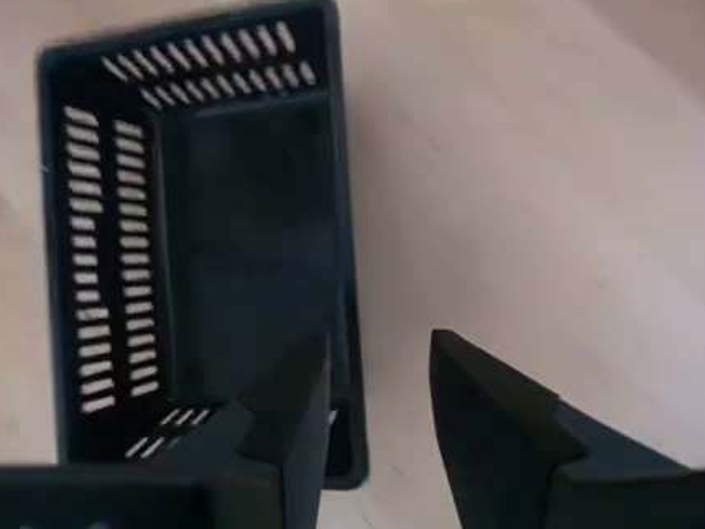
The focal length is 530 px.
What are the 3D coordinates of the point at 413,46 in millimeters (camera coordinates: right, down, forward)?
(25, -88, 215)

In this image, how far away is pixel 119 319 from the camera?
0.208 meters

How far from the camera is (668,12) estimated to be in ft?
0.632

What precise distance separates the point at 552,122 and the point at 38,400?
273mm

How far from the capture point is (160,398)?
230mm

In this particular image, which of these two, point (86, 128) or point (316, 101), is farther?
point (316, 101)

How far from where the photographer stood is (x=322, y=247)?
0.737 feet

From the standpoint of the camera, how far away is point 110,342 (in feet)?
0.667

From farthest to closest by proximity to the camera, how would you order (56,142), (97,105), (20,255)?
(20,255) → (97,105) → (56,142)

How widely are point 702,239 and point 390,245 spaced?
0.112 m

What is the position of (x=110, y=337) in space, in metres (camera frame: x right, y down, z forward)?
(-0.094, 0.028, 0.203)

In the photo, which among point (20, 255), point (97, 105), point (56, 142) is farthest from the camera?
point (20, 255)

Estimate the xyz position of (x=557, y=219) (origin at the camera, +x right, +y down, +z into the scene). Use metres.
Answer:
(0.077, -0.017, 0.203)

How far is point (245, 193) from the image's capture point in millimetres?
233

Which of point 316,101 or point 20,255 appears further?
point 20,255

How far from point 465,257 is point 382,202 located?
0.132 ft

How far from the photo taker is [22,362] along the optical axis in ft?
0.876

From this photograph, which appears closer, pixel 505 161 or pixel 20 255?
pixel 505 161

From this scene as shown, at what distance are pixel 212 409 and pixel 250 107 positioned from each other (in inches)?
5.34

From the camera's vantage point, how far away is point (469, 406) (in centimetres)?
8.5

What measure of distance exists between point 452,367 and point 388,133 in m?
0.146

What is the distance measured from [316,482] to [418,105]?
171 mm

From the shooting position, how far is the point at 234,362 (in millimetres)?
236
